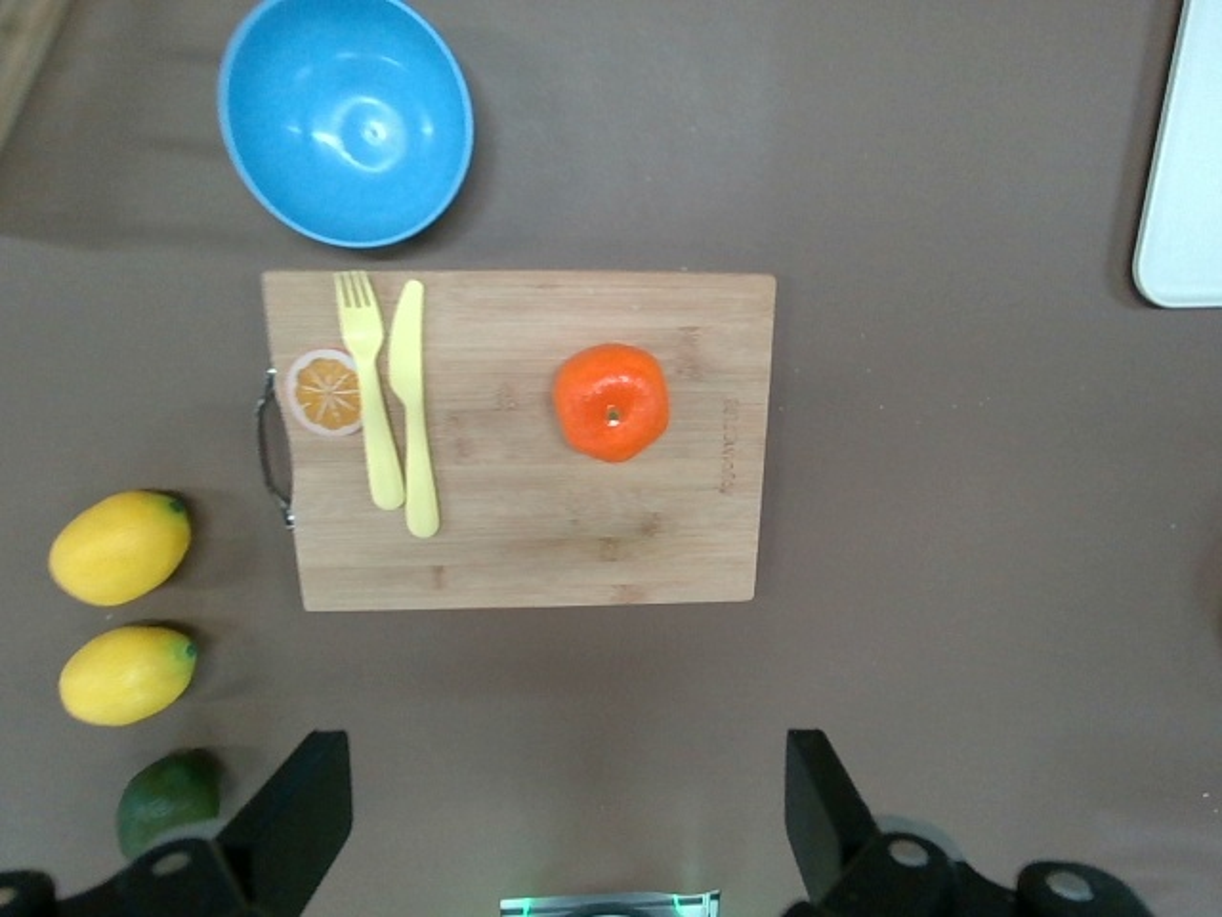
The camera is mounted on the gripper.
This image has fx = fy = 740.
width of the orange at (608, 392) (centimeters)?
7
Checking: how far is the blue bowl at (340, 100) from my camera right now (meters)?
0.43
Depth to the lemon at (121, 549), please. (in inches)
18
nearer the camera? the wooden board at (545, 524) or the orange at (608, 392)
orange
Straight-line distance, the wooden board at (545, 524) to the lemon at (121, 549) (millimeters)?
270
